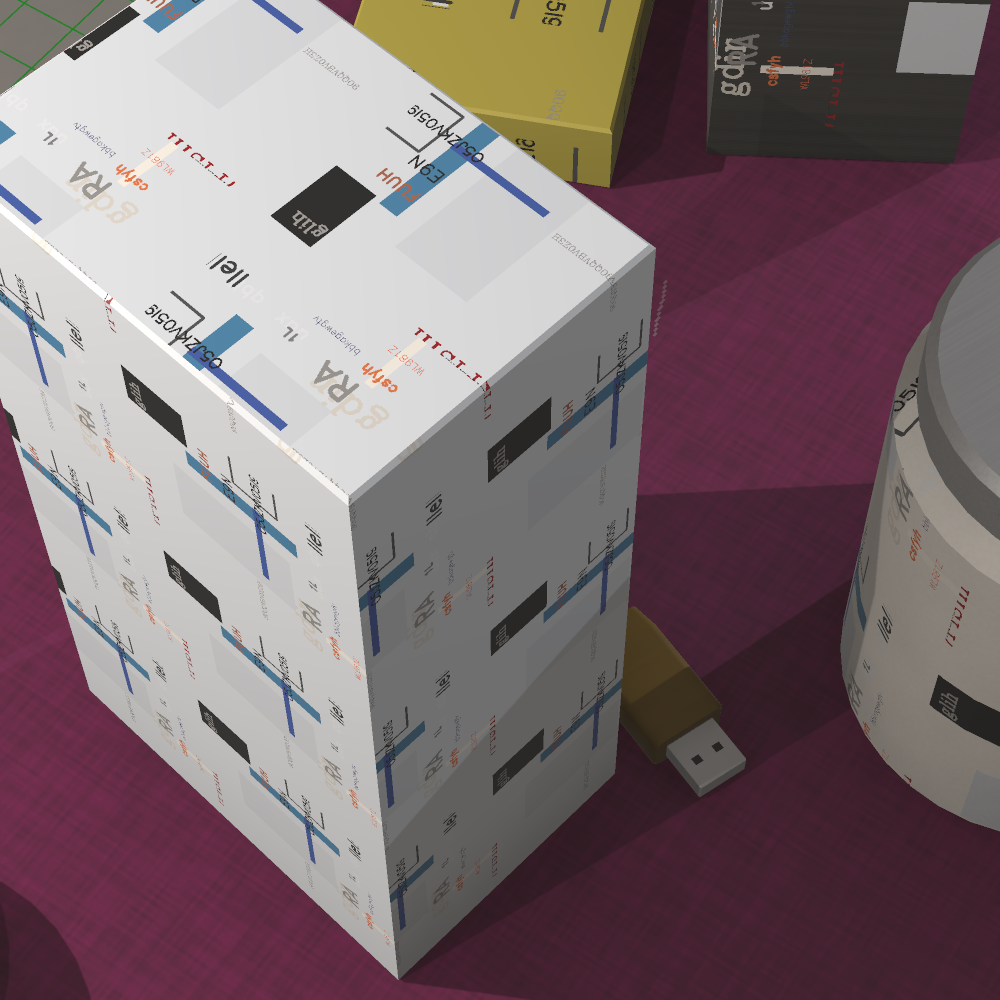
- How far does the camera sit from the USB stick at [673, 709]?
A) 337 mm
B) 510 mm
C) 223 mm
- B)
- What's the depth to the spot at pixel [108, 90]?
A) 1702 mm
B) 382 mm
C) 628 mm
D) 1034 mm
- B)
- For this image, determine the depth of the box at [326, 443].
A) 674 mm
B) 345 mm
C) 177 mm
- B)
- Could you estimate how far the spot at pixel [451, 592] is from the camera?
A) 808 mm
B) 387 mm
- B)
- What's the depth of the spot at pixel [484, 675] in this frame?
A) 628 mm
B) 420 mm
C) 1405 mm
D) 940 mm
- B)
